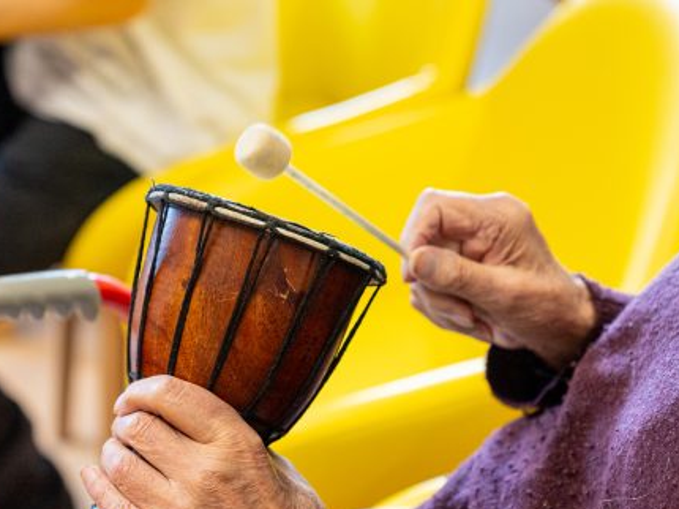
distance from camera to the white-tipped mallet at (x=278, y=160)? Answer in a sentence.
Seen from the camera, the white-tipped mallet at (x=278, y=160) lies at a depth of 44.4 in.
Work out how far the wooden djembe drum at (x=237, y=318) is from the white-tipped mallet at (x=278, y=160). Answer in a sentence.
The wooden djembe drum at (x=237, y=318) and the white-tipped mallet at (x=278, y=160) sit about 5.1 in from each other.
